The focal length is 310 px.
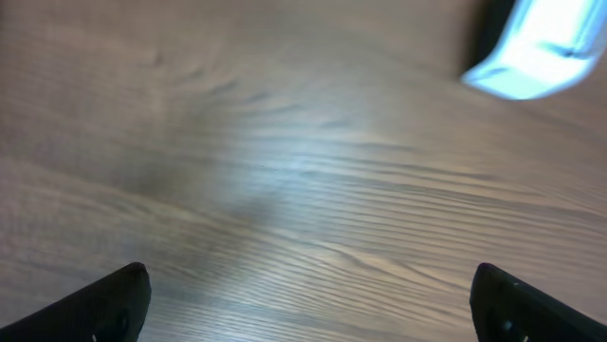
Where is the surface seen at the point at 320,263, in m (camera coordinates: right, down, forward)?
(0.013, 0.084, 0.282)

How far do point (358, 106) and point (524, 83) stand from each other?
16.7cm

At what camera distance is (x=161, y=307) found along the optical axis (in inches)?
9.97

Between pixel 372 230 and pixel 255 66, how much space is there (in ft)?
0.60

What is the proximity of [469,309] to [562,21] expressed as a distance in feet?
0.96

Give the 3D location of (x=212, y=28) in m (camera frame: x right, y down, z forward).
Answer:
(-0.076, -0.117, 0.250)

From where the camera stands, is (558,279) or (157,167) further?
(558,279)

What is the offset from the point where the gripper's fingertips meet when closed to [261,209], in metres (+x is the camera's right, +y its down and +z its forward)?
(-0.037, -0.001, 0.172)

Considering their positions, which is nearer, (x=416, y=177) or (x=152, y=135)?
(x=152, y=135)

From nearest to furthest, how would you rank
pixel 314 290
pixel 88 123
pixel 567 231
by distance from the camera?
pixel 88 123 → pixel 314 290 → pixel 567 231

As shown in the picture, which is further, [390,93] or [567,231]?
[567,231]

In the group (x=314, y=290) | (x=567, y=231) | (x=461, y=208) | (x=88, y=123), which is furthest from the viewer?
(x=567, y=231)

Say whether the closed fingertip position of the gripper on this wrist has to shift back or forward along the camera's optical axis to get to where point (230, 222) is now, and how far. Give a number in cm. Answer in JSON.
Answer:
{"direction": "forward", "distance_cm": 16.7}

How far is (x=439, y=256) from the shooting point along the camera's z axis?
31.0 centimetres

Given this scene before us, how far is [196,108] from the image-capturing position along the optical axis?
251mm

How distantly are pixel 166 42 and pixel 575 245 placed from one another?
1.546 feet

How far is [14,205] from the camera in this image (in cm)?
22.6

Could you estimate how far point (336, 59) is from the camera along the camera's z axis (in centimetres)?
27.4

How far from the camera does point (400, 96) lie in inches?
11.43

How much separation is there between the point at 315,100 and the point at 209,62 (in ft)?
0.31

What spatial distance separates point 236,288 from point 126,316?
0.20 meters

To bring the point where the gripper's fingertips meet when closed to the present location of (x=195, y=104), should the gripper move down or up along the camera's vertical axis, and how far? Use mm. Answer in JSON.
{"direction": "up", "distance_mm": 89}

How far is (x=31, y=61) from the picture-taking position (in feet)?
0.73

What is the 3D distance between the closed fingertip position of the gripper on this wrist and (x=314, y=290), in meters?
0.20

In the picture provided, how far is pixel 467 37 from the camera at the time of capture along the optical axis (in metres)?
0.30

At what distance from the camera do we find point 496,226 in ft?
1.06

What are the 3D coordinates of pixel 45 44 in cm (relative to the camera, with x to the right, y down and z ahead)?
(-19.1, -9.4, 22.5)
